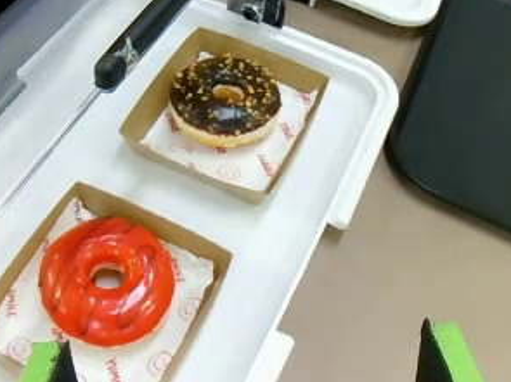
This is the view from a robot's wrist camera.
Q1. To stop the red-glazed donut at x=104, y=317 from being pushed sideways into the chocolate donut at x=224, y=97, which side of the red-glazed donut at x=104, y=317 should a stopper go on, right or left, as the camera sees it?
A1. right

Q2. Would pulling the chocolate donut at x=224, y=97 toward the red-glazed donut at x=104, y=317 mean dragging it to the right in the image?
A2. no

